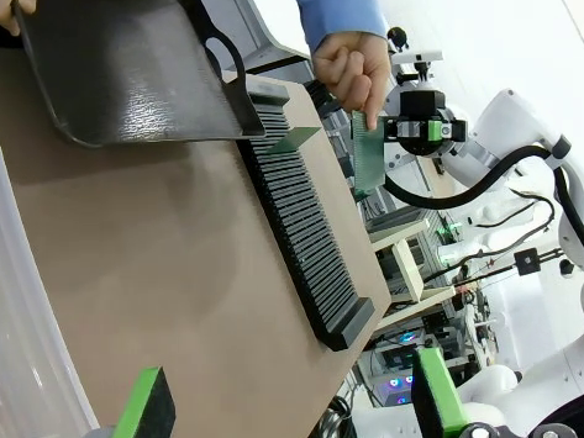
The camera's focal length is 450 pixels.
Prompt: Which is the more distant of pixel [493, 238] and pixel [417, 141]?
Response: pixel [493, 238]

Prompt: Estimate depth: pixel [284, 394]. Give it in centimeters. Just the number.
Response: 59.7

Prompt: Okay, pixel [510, 37] versus pixel [91, 10]: which one's closer to the camera?
Response: pixel [91, 10]

Prompt: Is it more than 120 cm from the camera to pixel [172, 48]?
Response: no

Prompt: What's the z-distance of pixel [161, 162] from the camera? Give it in centimeters. Just the number.
Response: 54.3

